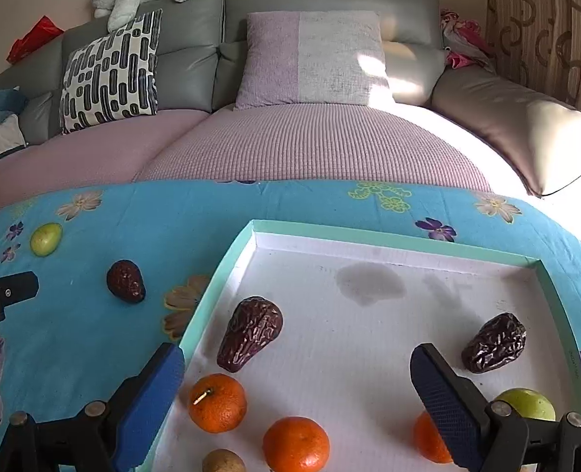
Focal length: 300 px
[request] For this image, is the tray at (217, 288) less than 10 cm away from the camera? (Y/N)
[reply] N
[request] Need depth of point (290, 412) from the camera.
[reply] 16.2 cm
[request] What distance separates point (375, 344) from the camera?
[reply] 19.9 cm
